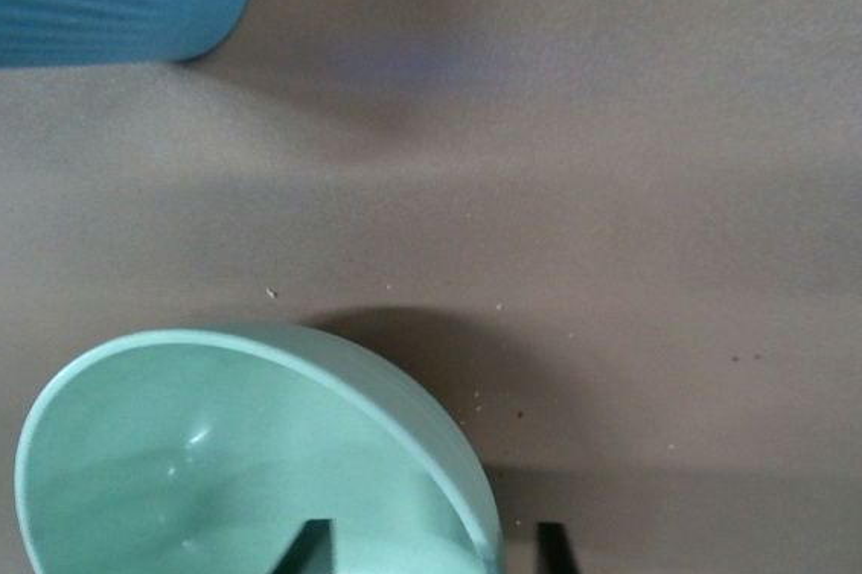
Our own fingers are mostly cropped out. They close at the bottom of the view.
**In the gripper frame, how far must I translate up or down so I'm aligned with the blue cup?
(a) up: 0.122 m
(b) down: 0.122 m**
a

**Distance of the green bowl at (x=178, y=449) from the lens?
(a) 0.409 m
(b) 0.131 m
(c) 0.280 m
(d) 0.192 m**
d

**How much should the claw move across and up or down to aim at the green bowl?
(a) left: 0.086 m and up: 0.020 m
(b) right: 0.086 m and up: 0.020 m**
a

